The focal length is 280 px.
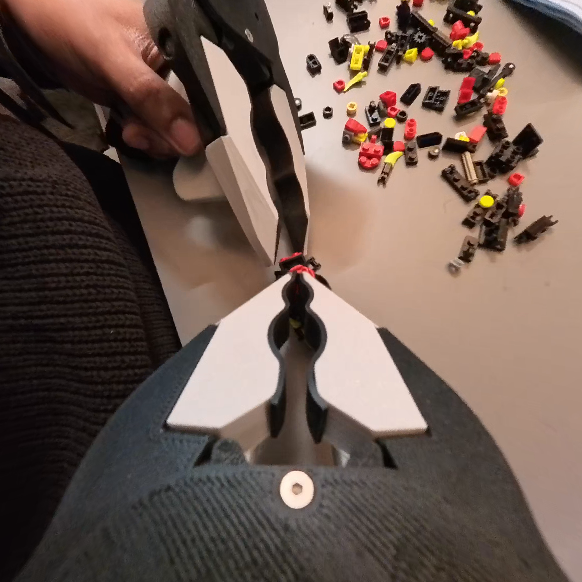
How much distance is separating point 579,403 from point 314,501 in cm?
19.2

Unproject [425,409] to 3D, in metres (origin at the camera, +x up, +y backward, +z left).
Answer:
(-0.029, -0.066, -0.033)

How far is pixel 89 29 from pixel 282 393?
0.665 ft

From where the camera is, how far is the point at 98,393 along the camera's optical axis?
13.0 centimetres

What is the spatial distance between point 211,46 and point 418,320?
0.177 metres

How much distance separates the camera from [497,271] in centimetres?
17.3

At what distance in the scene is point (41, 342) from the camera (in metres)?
0.122

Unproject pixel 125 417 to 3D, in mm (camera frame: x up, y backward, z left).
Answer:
(-30, -66, 39)

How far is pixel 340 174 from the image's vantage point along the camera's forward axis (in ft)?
0.661

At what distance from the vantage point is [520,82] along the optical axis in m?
0.208

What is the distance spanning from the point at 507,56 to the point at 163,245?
299mm

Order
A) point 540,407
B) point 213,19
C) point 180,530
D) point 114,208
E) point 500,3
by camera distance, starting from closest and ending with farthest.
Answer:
1. point 180,530
2. point 213,19
3. point 540,407
4. point 114,208
5. point 500,3

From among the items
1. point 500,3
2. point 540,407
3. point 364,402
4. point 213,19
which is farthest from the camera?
point 500,3

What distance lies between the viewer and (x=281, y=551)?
0.042 m

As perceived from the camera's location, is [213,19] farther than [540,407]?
No

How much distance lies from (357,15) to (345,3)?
0.73 inches

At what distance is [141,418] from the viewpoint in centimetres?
6.6

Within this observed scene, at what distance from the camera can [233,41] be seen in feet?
0.468

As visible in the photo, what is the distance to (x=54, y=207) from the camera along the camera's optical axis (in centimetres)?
13.3

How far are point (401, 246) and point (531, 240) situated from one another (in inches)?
3.21

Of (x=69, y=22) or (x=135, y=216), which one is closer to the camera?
(x=69, y=22)

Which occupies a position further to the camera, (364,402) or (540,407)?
(540,407)

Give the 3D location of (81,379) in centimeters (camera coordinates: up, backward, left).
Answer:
(-4.0, -12.7, 9.5)
